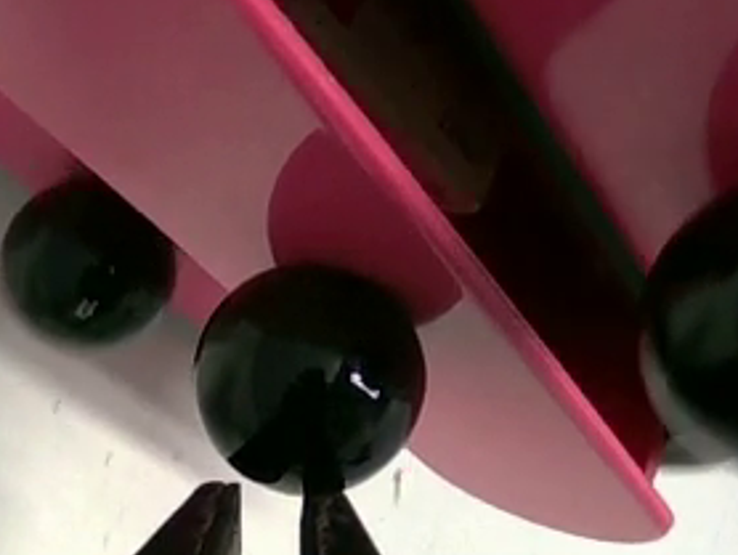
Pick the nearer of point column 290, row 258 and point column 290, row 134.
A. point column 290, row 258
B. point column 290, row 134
B
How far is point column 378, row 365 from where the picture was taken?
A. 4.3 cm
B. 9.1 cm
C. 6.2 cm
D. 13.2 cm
D
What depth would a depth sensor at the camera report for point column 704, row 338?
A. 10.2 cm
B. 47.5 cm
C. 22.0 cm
A
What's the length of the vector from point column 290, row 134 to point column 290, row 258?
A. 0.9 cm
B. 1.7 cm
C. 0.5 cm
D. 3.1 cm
D
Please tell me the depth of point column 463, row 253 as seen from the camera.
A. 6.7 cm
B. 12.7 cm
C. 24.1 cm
B
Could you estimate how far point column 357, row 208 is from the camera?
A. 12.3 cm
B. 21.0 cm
A
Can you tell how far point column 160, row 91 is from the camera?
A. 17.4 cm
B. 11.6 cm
B
